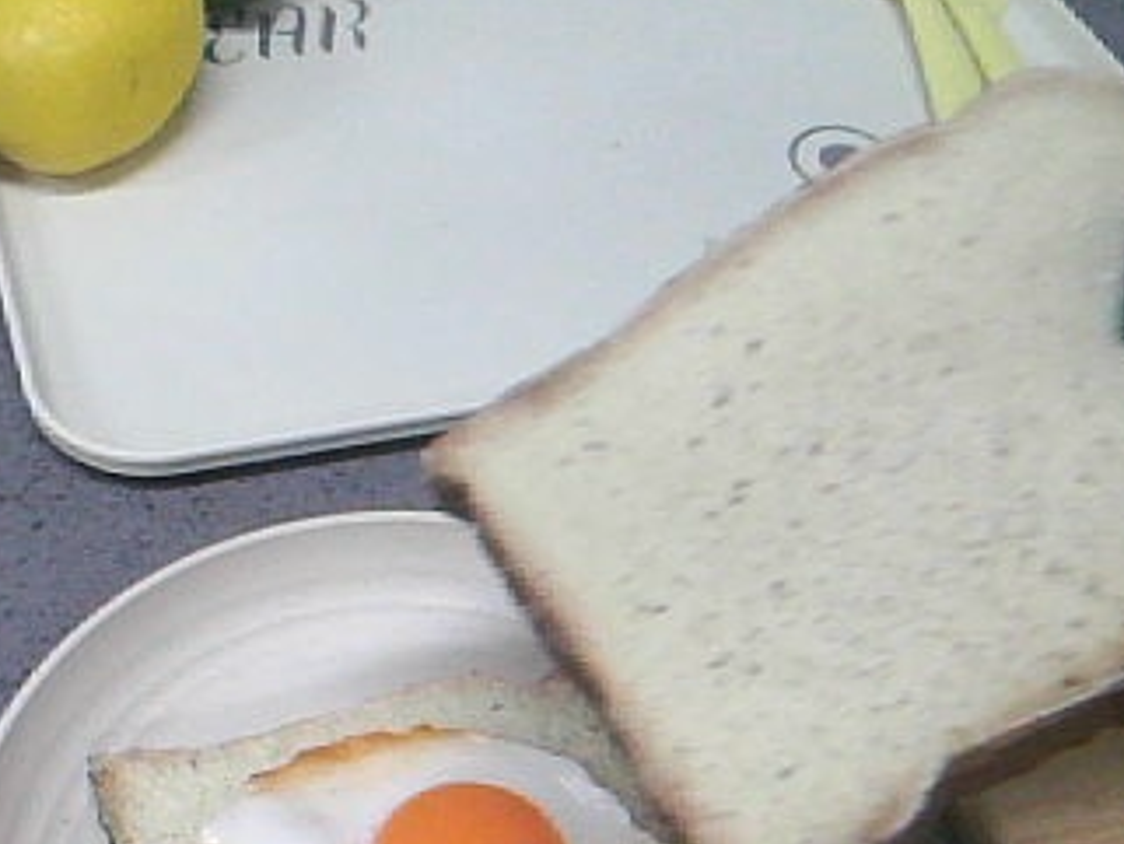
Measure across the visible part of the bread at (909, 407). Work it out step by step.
True size: about 10.1 cm
Edge pixels: (775, 210), (1119, 717)
Size in pixels = sqrt((1119 - 775)^2 + (717 - 210)^2) = 613 px
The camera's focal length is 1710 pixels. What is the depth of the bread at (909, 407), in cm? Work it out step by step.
Depth = focal length * true size / size in pixels = 1710 * 10.1 / 613 = 28.2 cm
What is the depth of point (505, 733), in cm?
37.8
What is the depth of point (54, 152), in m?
0.493
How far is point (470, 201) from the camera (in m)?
0.523
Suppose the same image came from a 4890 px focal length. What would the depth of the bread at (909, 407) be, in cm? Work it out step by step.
Depth = focal length * true size / size in pixels = 4890 * 10.1 / 613 = 80.6 cm
